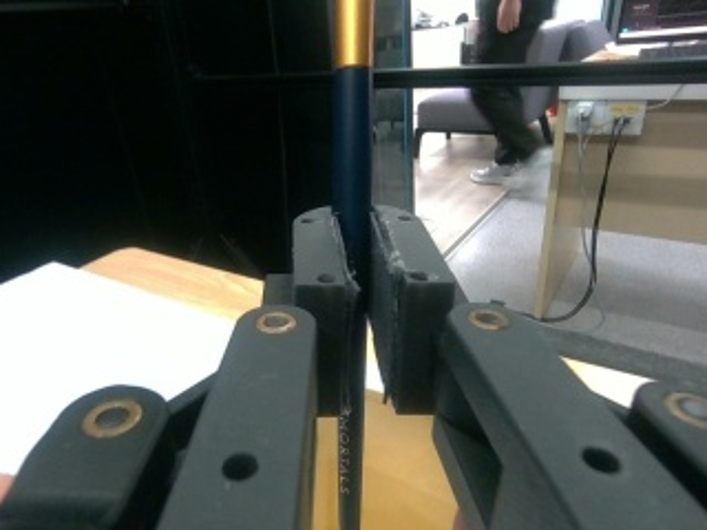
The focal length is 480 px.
Input: Tell me how far into the scene the thin stick at (352, 133) sits, measured from the camera.
Output: It's 0.10 m away.
Input: Tell me how far into the scene the person at (509, 118) sits, measured from the camera.
Output: It's 3.17 m away.
Input: Tell me how far into the scene the spot at pixel (115, 43) sits, measured from the camera.
Output: It's 1.23 m away.
Input: Tell me how far into the scene the spot at pixel (679, 290) sits, measured from the camera.
Output: It's 1.78 m away.
Input: Tell me how far into the scene the spot at pixel (191, 186) sits, measured from the camera.
Output: It's 1.39 m away.
